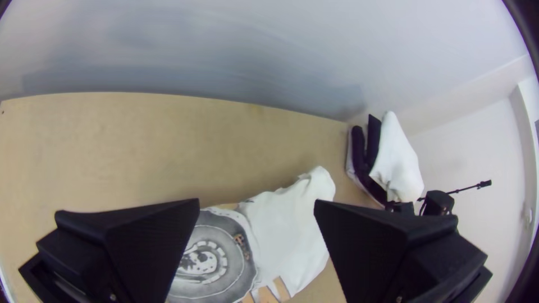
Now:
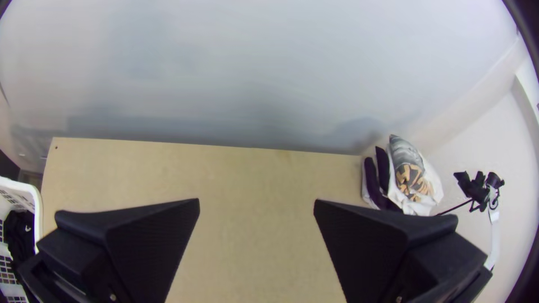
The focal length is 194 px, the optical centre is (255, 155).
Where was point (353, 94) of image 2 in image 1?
[349, 52]
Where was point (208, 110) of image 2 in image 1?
[169, 53]
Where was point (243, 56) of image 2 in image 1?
out of view
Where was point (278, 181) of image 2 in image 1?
[247, 142]
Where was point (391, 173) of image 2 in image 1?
[379, 150]
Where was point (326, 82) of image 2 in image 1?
[319, 31]
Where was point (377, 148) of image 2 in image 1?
[371, 117]
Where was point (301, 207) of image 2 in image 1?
[272, 177]
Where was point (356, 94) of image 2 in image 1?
[352, 53]
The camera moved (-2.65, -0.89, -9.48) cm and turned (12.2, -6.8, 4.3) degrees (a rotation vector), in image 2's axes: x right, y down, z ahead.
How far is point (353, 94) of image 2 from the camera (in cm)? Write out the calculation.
In image 1: (349, 52)
Lens distortion: too large to triangulate
Depth ≈ 52.6 cm
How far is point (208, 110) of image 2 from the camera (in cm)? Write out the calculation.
In image 1: (169, 53)
Lens distortion: too large to triangulate
Depth ≈ 50.7 cm
